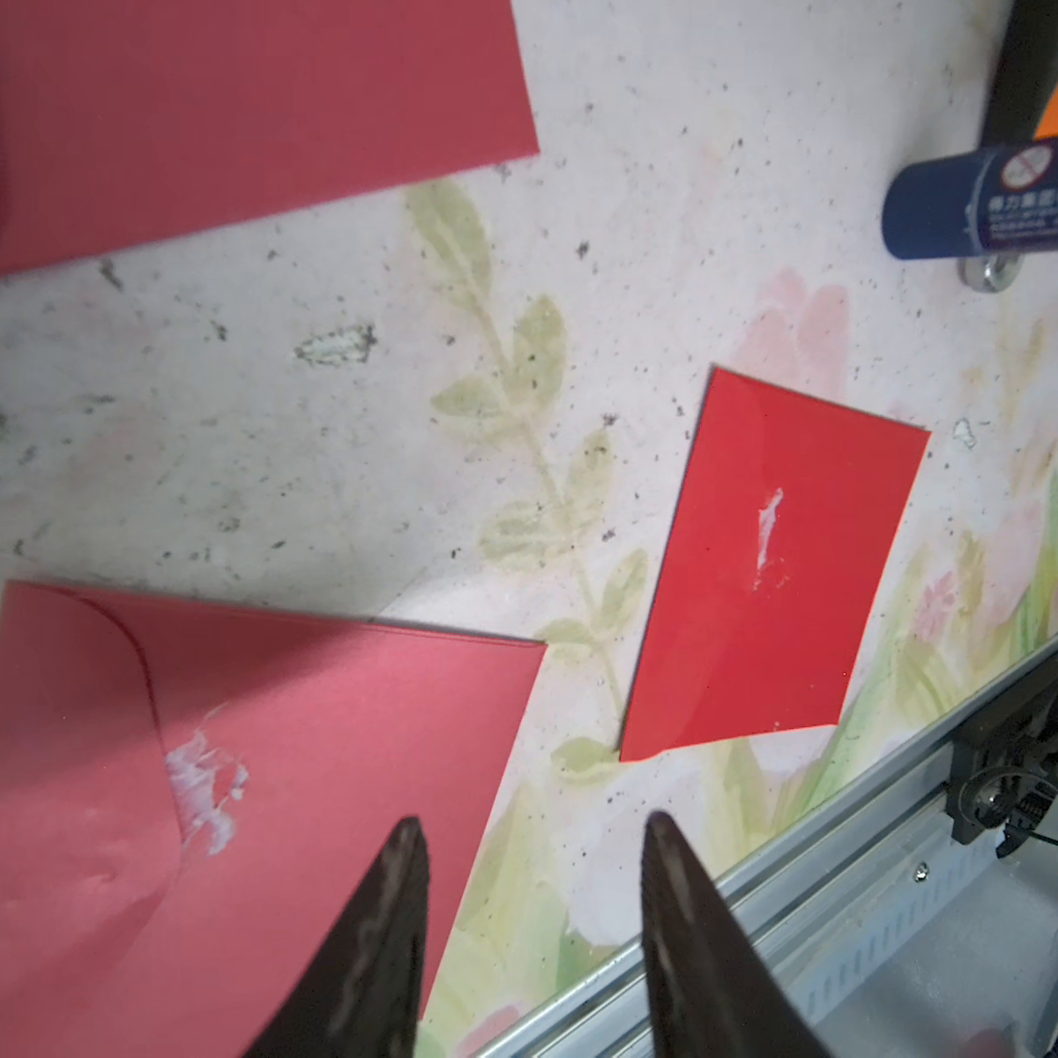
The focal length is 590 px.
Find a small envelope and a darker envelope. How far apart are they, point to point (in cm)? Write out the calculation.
Small envelope: pixel (772, 569), depth ≈ 19.1 cm
Darker envelope: pixel (213, 778), depth ≈ 12.3 cm
Offset across the image ≈ 14.7 cm
Depth offset = 19.1 - 12.3 = 6.8 cm
Total distance = sqrt(offset across the image^2 + depth offset^2) = sqrt(14.7^2 + 6.8^2) = 16.2 cm
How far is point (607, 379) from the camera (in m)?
0.144
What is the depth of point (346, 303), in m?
0.112
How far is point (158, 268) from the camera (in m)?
0.097
